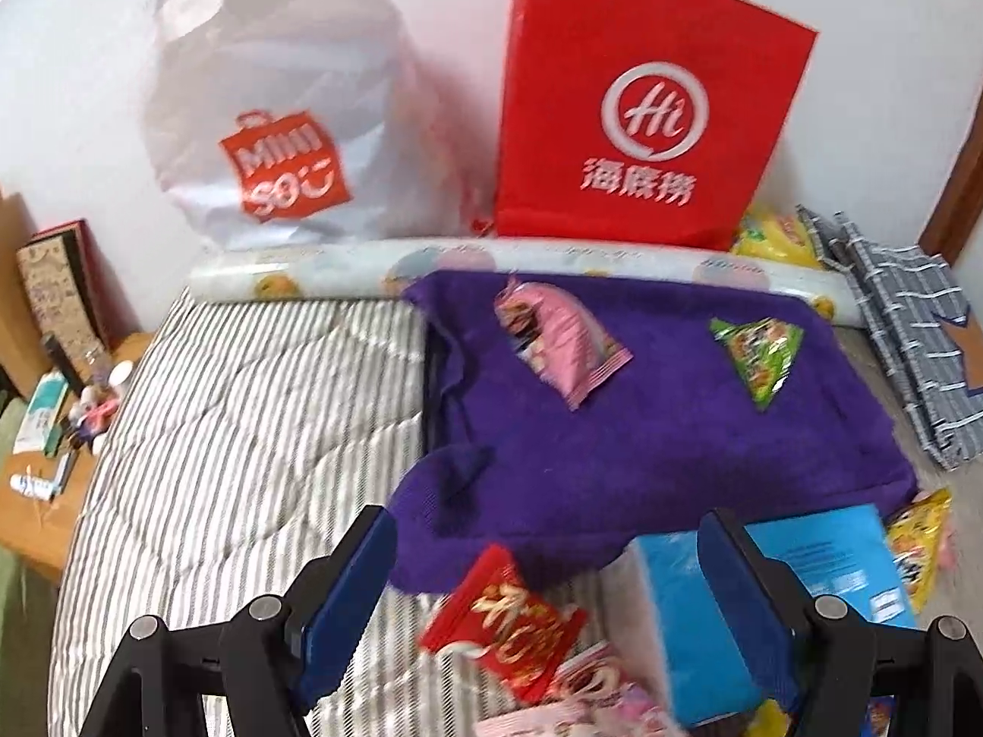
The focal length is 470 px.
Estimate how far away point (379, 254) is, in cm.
31.5
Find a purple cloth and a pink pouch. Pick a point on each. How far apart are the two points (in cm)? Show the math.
Purple cloth: pixel (631, 438), depth ≈ 28.8 cm
Pink pouch: pixel (559, 335), depth ≈ 27.8 cm
Difference in the image plane ≈ 7.7 cm
Depth difference = 28.8 - 27.8 = 1.0 cm
Distance = sqrt(difference in the image plane^2 + depth difference^2) = sqrt(7.7^2 + 1.0^2) = 7.8 cm
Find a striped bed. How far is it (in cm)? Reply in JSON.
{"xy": [237, 438], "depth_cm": 24.6}
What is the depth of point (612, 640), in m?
0.21
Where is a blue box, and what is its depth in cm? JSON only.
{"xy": [695, 649], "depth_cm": 15.5}
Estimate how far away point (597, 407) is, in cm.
30.0
